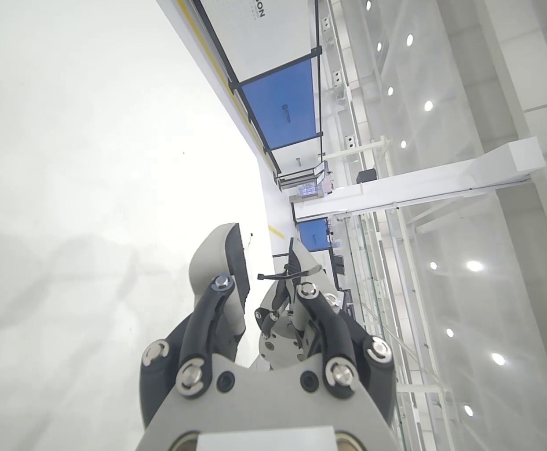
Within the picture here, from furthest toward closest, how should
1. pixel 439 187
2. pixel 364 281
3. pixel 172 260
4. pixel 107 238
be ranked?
pixel 364 281, pixel 439 187, pixel 172 260, pixel 107 238

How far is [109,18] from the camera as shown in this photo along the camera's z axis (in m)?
0.208

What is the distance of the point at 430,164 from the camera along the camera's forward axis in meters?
3.269

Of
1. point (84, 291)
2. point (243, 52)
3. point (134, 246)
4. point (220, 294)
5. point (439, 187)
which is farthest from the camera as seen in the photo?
point (439, 187)

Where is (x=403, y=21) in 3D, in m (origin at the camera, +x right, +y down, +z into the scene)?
(2.035, -3.204, 3.248)

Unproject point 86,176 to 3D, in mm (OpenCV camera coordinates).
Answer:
(-157, -42, 163)

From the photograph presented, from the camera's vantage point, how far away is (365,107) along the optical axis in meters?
4.265

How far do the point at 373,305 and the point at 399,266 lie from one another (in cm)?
110.2

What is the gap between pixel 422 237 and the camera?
3.873 meters

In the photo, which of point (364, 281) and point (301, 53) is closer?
point (301, 53)

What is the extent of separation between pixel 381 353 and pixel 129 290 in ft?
0.680

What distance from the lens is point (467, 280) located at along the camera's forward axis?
293.0cm

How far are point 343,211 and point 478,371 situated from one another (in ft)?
9.917

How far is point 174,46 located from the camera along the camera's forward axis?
330mm

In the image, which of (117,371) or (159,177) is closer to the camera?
(117,371)

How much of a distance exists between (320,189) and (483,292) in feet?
9.115

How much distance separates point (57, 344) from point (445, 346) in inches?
197.46

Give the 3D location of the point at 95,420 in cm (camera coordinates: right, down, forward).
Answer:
(-13.1, 14.2, 12.4)

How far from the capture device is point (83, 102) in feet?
0.555

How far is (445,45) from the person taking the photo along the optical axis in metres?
2.631

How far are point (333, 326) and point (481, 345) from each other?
4207 mm

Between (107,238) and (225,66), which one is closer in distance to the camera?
(107,238)

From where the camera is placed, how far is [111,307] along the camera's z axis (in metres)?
0.161
